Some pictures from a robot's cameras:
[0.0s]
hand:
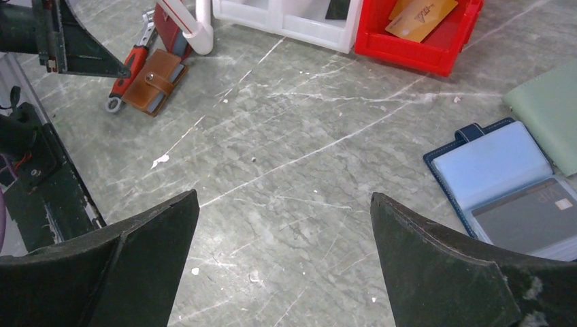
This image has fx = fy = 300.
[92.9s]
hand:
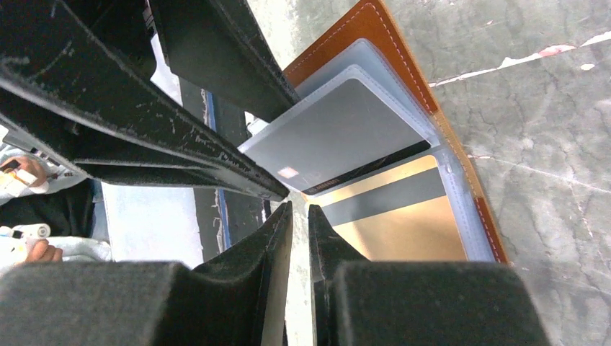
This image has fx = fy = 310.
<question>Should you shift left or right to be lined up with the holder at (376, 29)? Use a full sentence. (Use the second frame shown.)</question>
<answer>For alignment with the holder at (376, 29), the direction of travel is right.</answer>
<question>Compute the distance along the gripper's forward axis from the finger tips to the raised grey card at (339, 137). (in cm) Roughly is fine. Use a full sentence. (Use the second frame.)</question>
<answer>Along where the gripper points, the separation between its tips and the raised grey card at (339, 137) is 2 cm.</answer>
